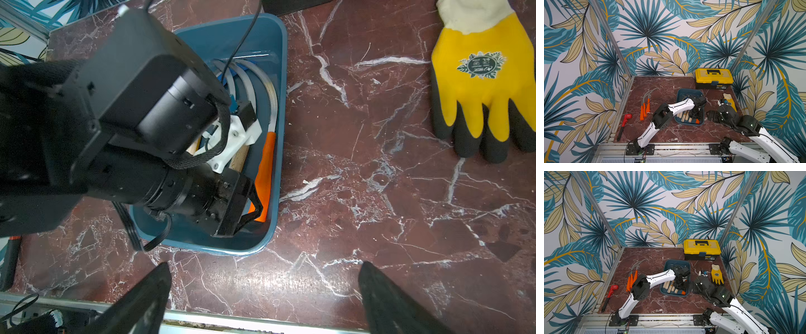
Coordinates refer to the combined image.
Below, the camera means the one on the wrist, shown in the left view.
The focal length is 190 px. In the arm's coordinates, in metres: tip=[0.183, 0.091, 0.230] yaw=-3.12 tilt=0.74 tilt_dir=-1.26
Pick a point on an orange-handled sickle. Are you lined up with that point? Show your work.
Orange-handled sickle: pixel (268, 161)
Where the gripper would land, going straight down: (299, 232)
Gap right in the picture ≈ -0.046 m
Gap up in the picture ≈ 0.108 m
Picture right, in the arm's axes = (cos(yaw), sin(yaw)) = (cos(-3.12), sin(-3.12)) = (-1.000, -0.022)
Picture up, in the arm's axes = (-sin(yaw), cos(yaw)) = (0.022, -1.000)
Move = gap right × picture right + gap up × picture up = -0.046 × (-1.000, -0.022) + 0.108 × (0.022, -1.000) = (0.048, -0.107) m
New position = tip + move = (0.183, 0.091) + (0.048, -0.107) = (0.231, -0.016) m
Distance to move = √(0.048² + (-0.107)²) = 0.117 m
Lined up (within 0.02 m)? 0.117 ≥ 0.02, so no
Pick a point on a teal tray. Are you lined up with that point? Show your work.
Teal tray: pixel (231, 38)
Where the gripper would land, going straight down: (299, 232)
Gap right in the picture ≈ -0.106 m
Gap up in the picture ≈ 0.326 m
Picture right, in the arm's axes = (cos(yaw), sin(yaw)) = (cos(-3.12), sin(-3.12)) = (-1.000, -0.022)
Picture up, in the arm's axes = (-sin(yaw), cos(yaw)) = (0.022, -1.000)
Move = gap right × picture right + gap up × picture up = -0.106 × (-1.000, -0.022) + 0.326 × (0.022, -1.000) = (0.113, -0.324) m
New position = tip + move = (0.183, 0.091) + (0.113, -0.324) = (0.296, -0.233) m
Distance to move = √(0.113² + (-0.324)²) = 0.343 m
Lined up (within 0.02 m)? 0.343 ≥ 0.02, so no
